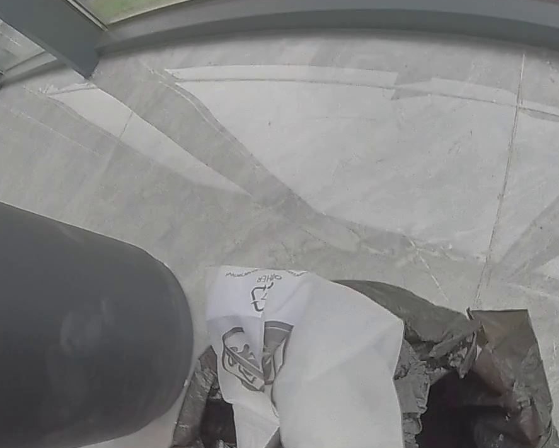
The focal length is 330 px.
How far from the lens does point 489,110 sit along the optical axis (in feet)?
1.186

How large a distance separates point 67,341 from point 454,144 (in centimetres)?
50.3

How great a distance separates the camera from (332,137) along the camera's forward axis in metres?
0.456

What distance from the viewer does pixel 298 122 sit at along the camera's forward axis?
49.0 cm

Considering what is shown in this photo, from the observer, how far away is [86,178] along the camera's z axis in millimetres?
721

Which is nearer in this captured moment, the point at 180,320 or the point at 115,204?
the point at 180,320

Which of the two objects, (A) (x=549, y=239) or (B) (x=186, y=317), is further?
(B) (x=186, y=317)

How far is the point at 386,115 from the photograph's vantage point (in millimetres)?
427

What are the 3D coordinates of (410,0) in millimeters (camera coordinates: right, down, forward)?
(188, -338, 413)

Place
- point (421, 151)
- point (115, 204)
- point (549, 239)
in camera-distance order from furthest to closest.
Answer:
point (115, 204), point (421, 151), point (549, 239)

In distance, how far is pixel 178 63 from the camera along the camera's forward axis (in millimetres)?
682

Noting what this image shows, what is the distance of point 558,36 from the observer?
0.311 metres

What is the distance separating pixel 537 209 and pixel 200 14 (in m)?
0.720

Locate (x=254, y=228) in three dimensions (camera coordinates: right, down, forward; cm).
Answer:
(-3.6, 0.6, 47.4)

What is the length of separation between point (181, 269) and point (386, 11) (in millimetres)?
512

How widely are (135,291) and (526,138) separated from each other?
0.531 m

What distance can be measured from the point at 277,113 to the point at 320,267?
26.0 cm

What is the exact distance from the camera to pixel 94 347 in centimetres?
32.8

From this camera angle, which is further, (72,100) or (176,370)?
(72,100)

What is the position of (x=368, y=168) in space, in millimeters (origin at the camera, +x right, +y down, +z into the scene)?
(116, -74, 420)

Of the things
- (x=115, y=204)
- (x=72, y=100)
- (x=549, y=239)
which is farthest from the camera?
(x=72, y=100)

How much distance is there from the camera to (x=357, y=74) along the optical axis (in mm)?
467

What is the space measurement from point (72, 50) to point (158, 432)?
3.199 ft
